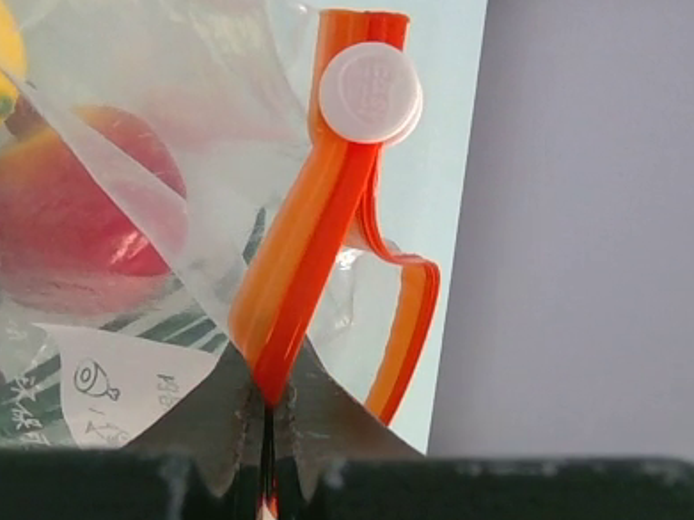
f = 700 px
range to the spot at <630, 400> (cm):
88
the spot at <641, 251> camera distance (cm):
86
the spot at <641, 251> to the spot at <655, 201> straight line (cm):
6
